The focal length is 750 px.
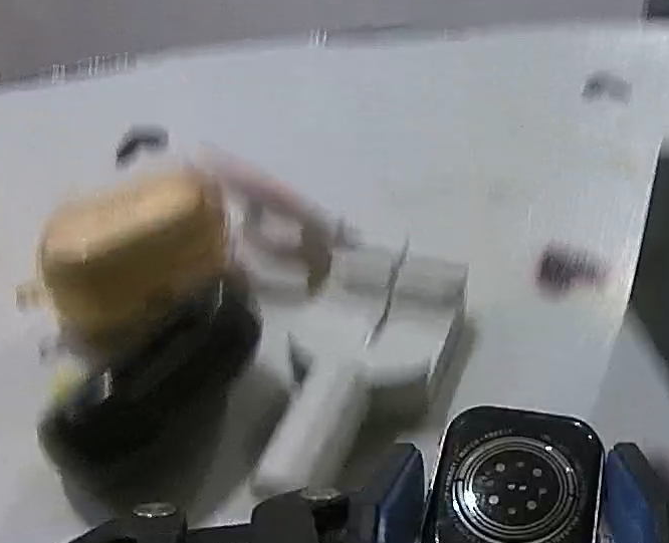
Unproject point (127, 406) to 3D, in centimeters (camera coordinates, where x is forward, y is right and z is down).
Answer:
(19.5, -5.7, 3.5)

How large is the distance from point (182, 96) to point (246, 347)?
0.800 ft

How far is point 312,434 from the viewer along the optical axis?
19.7 centimetres

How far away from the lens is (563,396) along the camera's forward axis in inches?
9.12

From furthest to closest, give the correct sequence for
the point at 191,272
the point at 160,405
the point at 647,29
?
the point at 647,29, the point at 191,272, the point at 160,405

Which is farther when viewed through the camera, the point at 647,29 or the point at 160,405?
the point at 647,29

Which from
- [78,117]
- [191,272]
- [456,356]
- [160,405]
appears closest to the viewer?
[160,405]

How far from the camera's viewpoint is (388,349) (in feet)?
0.756

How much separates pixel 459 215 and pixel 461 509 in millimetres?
197

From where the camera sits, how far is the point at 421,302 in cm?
24.8

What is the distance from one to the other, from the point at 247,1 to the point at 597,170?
0.882m

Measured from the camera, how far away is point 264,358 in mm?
258

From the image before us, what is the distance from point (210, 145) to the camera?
0.376m

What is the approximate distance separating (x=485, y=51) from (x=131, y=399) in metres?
0.339

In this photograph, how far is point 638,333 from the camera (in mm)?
250

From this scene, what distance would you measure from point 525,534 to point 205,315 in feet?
0.395

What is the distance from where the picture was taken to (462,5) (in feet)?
3.690

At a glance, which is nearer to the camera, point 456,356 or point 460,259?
point 456,356

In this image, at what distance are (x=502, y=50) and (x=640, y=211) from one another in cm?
18.3

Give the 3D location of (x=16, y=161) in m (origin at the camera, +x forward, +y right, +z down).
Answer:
(0.386, -0.178, -0.059)

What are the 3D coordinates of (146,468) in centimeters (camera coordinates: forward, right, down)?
(22.5, -6.1, 6.0)

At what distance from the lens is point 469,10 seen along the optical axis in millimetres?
1130

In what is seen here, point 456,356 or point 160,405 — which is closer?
point 160,405
